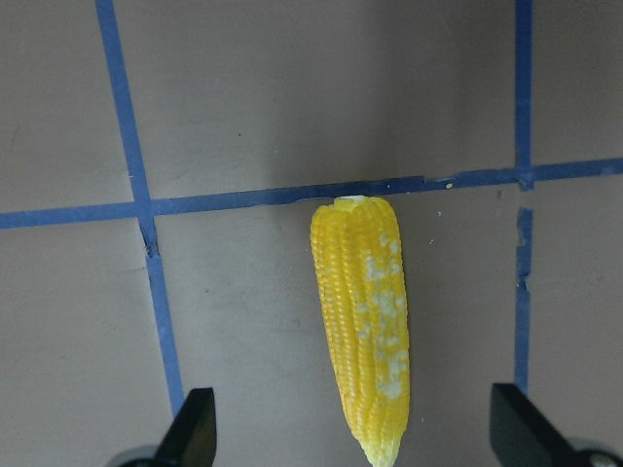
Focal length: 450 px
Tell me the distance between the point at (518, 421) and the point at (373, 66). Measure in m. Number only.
0.207

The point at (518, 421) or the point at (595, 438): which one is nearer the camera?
point at (518, 421)

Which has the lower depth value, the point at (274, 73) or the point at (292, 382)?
point at (274, 73)

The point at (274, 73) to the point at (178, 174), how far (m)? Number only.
0.084

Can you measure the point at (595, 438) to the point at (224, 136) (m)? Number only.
0.335

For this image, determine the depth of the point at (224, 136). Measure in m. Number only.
0.272

